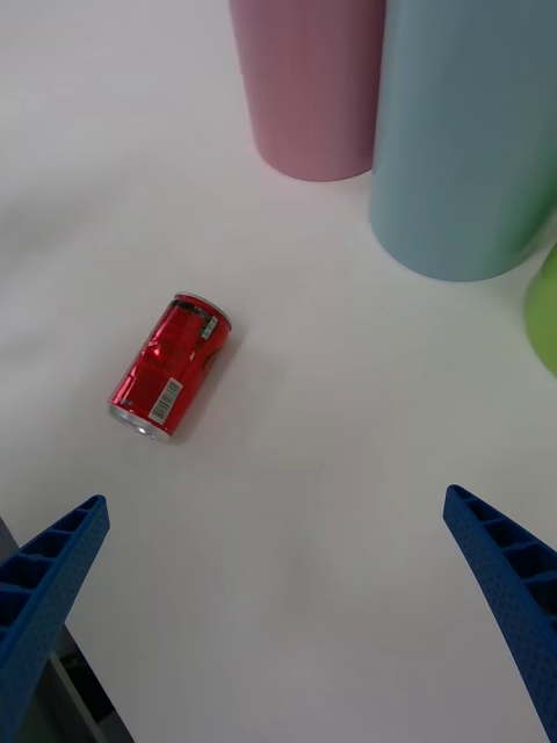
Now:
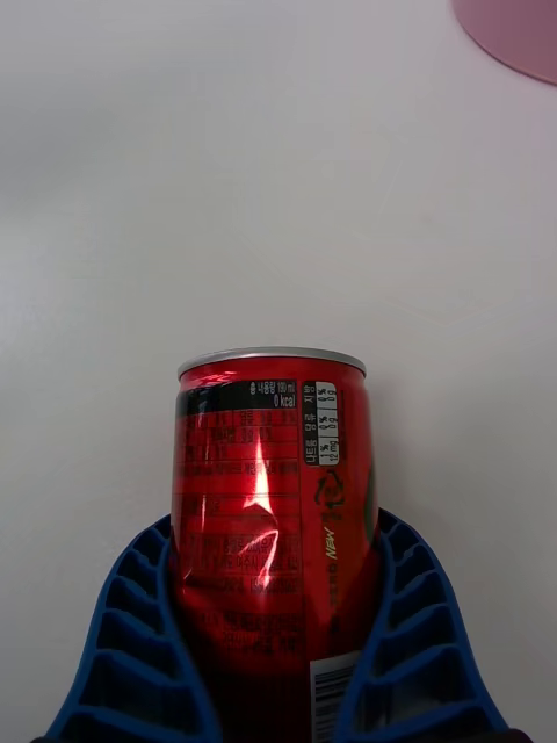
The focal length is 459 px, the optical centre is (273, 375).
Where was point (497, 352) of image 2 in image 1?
[261, 292]
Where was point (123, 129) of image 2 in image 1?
[98, 209]
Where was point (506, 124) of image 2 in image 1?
[273, 198]
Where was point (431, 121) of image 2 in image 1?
[241, 198]
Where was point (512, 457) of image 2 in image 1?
[264, 329]
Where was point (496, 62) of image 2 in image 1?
[271, 169]
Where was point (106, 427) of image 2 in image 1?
[102, 338]
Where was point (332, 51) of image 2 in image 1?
[198, 166]
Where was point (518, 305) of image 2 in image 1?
[271, 273]
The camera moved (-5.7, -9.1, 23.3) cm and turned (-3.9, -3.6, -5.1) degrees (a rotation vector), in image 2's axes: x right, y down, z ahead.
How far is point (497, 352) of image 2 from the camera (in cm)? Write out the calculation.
Match in image 1: (261, 292)
Lens distortion: small
Without the rotation = (261, 292) rotated by (3.9, 3.6, 5.1) degrees = (299, 260)
Parallax in x = 299 - 497 = -198 px
Pixels from centre = 299 - 273 = 26 px
Depth = (focal length · move right - pixels from centre · move ahead) / parallax = (459 · (-5.7) - 26 · 23.3) / (-198) = (-2616.3 - 605.8) / (-198) = -3222.1 / (-198) = 16.3 cm
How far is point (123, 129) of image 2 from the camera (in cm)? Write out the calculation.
Match in image 1: (98, 209)
Lens distortion: small
Without the rotation = (98, 209) rotated by (3.9, 3.6, 5.1) degrees = (143, 163)
Parallax in y = 163 - 129 = 34 px
Pixels from centre = 163 - 375 = -212 px
Depth = (focal length · move down - pixels from centre · move ahead) / parallax = (459 · (-9.1) - (-212) · 23.3) / 34 = (-4176.9 - (-4939.6)) / 34 = 762.7 / 34 = 22.4 cm
